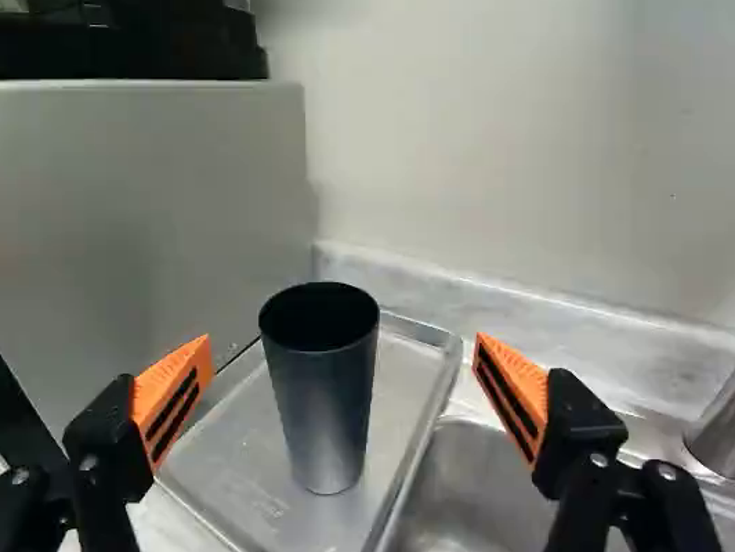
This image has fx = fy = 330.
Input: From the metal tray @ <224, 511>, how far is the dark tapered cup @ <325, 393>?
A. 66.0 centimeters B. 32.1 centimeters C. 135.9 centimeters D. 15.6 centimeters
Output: D.
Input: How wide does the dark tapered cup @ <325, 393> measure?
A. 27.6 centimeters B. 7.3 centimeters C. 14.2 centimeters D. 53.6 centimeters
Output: B.
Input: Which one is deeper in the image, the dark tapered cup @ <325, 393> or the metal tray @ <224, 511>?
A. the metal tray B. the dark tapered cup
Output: A.
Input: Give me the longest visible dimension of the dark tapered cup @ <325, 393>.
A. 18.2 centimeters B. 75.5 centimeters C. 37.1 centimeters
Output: A.
